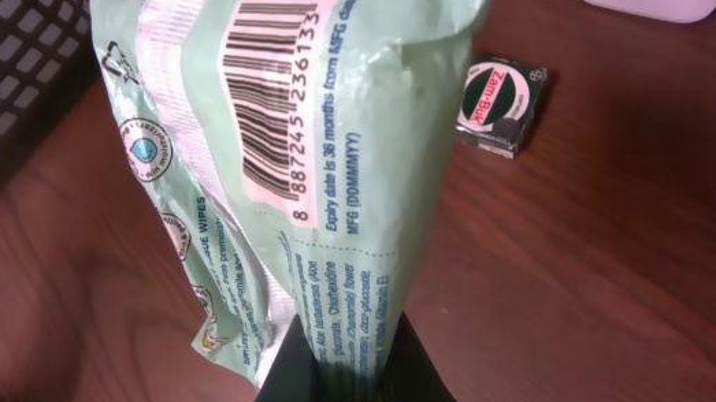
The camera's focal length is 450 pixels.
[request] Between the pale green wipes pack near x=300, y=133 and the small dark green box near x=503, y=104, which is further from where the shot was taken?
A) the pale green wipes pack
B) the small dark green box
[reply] B)
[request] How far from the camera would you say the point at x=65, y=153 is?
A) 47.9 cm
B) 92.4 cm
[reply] A)
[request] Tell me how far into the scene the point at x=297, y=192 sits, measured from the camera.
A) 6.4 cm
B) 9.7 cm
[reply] A)
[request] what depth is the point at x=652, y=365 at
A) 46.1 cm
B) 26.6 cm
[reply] B)
